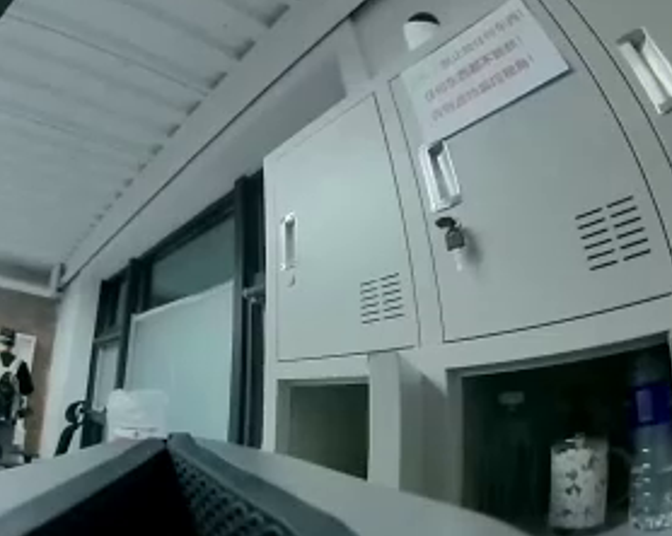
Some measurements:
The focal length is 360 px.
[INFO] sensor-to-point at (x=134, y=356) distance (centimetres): 264.8
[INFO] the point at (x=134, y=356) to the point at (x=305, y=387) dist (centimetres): 257.7
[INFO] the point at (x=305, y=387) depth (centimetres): 66.6
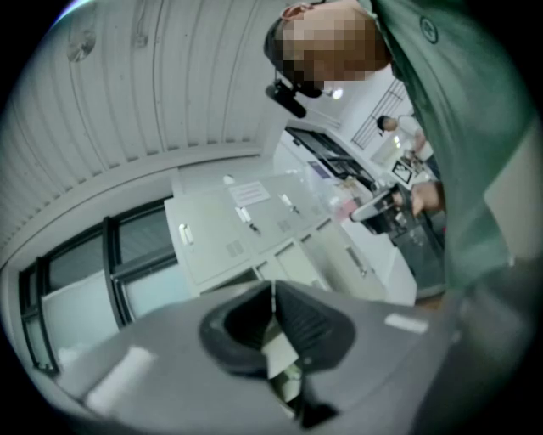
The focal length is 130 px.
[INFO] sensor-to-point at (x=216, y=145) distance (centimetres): 145.3
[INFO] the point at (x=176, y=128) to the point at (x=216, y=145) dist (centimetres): 53.0
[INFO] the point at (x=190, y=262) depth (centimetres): 44.4
